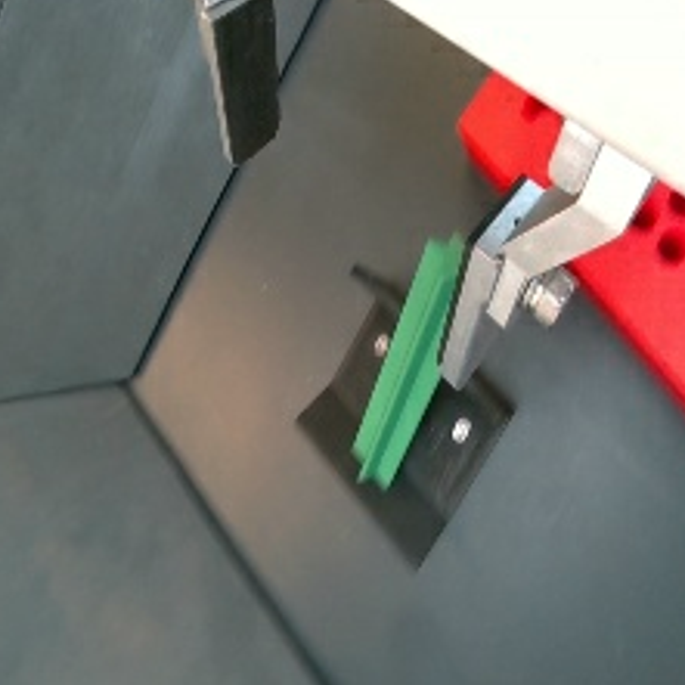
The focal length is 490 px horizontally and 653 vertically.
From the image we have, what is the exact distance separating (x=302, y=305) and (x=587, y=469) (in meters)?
0.232

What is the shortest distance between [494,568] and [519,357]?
114 millimetres

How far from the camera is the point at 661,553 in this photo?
0.313 m

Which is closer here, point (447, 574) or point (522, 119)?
point (522, 119)

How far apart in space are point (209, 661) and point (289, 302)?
0.747ft

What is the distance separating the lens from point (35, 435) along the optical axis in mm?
446

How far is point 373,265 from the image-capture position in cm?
39.1

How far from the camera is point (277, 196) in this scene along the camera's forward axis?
426mm

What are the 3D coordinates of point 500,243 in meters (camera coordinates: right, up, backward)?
(0.033, 0.016, -0.101)

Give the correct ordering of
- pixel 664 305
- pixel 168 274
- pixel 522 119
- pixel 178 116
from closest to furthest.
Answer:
pixel 664 305
pixel 522 119
pixel 178 116
pixel 168 274

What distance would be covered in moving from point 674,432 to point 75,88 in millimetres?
482

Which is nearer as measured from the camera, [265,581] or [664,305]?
[664,305]

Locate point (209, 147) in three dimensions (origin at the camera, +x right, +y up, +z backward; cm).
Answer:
(-12.0, 13.2, -42.6)

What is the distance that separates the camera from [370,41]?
1.302ft

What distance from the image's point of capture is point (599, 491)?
0.327 metres

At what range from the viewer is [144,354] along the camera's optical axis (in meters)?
0.478

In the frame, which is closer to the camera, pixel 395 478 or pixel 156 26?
pixel 395 478

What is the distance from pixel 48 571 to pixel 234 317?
0.222m

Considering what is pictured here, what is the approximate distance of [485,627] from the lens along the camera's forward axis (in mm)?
351

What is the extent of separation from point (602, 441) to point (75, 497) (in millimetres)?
427

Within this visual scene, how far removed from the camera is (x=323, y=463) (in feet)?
1.320

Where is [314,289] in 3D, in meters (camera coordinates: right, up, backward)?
(-0.024, 0.034, -0.409)

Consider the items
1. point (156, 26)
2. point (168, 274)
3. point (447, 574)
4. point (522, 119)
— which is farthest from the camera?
point (168, 274)
